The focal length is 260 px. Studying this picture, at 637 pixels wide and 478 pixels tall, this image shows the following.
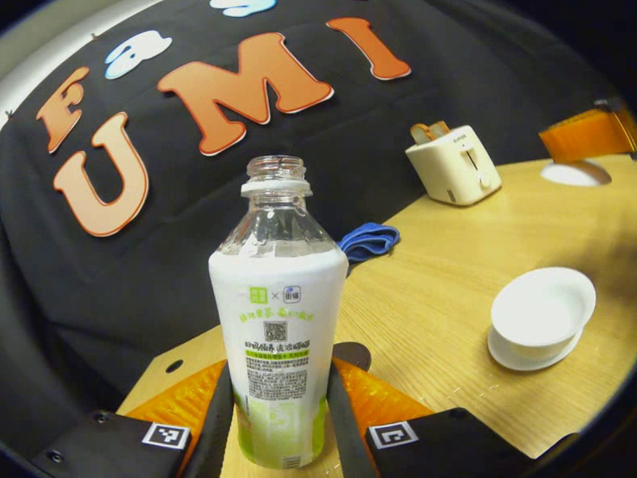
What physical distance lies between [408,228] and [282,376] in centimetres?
47.1

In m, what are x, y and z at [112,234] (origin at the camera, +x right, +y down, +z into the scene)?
(-0.472, -0.018, 0.459)

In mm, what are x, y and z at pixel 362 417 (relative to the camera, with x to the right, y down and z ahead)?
(20, 74, 74)

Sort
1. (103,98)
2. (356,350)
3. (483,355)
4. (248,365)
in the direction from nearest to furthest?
(248,365) → (483,355) → (356,350) → (103,98)

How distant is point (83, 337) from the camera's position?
1.446 ft

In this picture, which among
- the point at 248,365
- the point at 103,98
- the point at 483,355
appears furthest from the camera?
the point at 103,98

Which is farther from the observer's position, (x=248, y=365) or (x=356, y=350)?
(x=356, y=350)

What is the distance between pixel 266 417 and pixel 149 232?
1.763 feet

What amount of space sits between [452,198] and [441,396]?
46.4 centimetres

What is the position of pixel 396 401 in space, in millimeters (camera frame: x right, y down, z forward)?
(35, 74, 83)

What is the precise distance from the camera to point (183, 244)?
507 mm

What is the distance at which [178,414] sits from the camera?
0.207 feet

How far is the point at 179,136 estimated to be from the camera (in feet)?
1.505

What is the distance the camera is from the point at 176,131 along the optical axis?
455mm

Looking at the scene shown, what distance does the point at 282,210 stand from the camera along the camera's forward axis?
96mm

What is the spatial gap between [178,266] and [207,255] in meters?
0.076

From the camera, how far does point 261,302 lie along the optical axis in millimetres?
81

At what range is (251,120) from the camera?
486mm

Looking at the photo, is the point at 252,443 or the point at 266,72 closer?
the point at 252,443

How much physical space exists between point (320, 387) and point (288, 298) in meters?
0.058

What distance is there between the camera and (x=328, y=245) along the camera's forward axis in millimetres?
95

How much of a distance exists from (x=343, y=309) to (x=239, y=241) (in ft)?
0.909
